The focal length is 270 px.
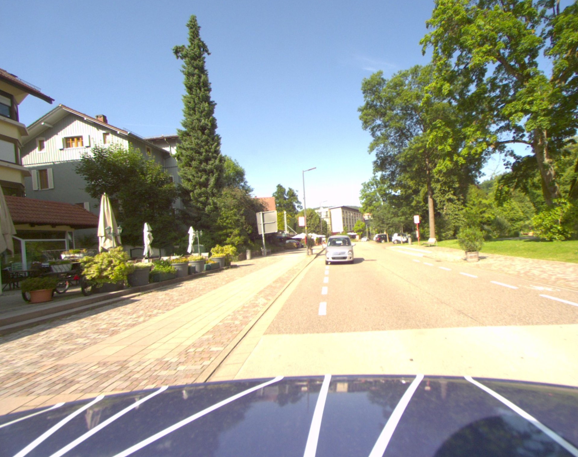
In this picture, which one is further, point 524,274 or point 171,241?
point 171,241

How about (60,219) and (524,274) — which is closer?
(524,274)

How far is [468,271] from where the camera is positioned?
33.4 feet

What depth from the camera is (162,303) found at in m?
8.65

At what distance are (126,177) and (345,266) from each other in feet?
60.8

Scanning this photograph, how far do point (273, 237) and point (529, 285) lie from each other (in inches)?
1249

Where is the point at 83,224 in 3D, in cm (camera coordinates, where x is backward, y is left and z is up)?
(-1889, 1233, 21)

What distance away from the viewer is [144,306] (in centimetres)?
839

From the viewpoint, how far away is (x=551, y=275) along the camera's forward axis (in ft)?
25.7

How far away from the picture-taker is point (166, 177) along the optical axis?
78.9 ft

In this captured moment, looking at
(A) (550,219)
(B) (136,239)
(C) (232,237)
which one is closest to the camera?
(A) (550,219)

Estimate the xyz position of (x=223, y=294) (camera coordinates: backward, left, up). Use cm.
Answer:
(-918, 202, -214)

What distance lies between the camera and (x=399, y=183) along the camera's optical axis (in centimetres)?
3403

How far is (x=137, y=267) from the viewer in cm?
1074

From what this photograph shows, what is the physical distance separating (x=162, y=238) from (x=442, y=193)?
1874 inches

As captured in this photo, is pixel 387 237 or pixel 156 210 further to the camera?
pixel 387 237

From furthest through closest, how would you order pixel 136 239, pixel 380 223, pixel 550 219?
pixel 380 223, pixel 136 239, pixel 550 219

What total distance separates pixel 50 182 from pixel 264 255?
19.1m

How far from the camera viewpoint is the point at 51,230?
18.5 meters

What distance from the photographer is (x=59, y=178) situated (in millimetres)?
26996

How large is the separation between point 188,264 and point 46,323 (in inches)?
261

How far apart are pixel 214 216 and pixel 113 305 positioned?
48.9ft

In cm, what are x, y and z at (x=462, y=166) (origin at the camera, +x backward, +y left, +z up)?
(-2544, -1768, 623)
